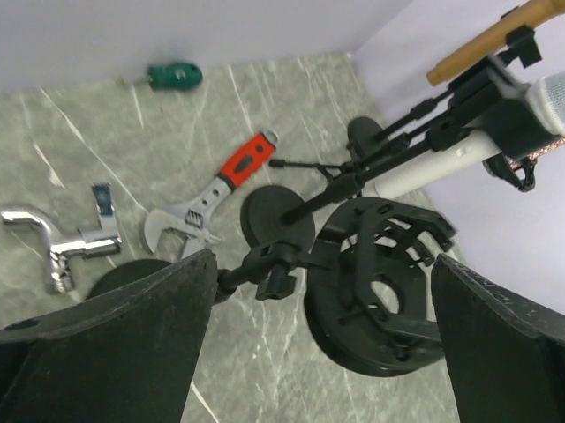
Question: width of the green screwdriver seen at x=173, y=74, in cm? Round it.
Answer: around 3 cm

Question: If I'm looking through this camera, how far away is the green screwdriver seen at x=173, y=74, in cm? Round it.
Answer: around 44 cm

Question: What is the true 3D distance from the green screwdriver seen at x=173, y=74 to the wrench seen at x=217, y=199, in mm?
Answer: around 155 mm

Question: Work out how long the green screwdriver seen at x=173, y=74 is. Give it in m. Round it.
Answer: around 0.06 m

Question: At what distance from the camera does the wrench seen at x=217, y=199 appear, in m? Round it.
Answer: around 0.44 m

